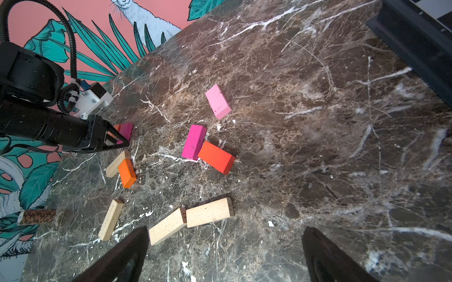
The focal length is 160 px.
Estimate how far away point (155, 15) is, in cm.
45.8
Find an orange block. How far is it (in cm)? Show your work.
Pixel: (212, 155)
Opposite edges: (211, 165), (221, 149)
Span in pixels = sqrt((221 - 211)^2 + (165 - 149)^2) = 19 px
True span ≈ 2.9 cm
Distance from the camera = focal length * true span / span in pixels = 160 * 2.9 / 19 = 24.4 cm
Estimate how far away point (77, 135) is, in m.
0.309
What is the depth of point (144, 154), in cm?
37.1
